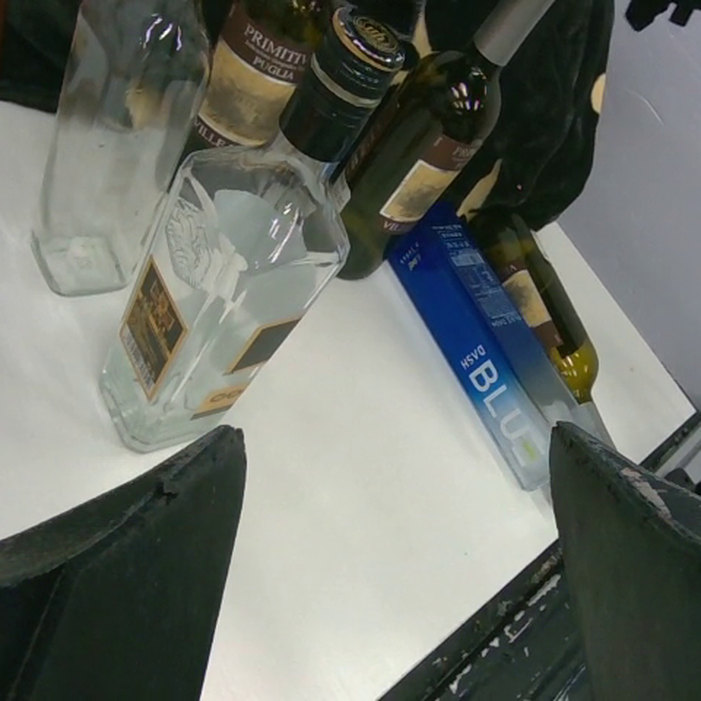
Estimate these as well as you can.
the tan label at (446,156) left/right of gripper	Right.
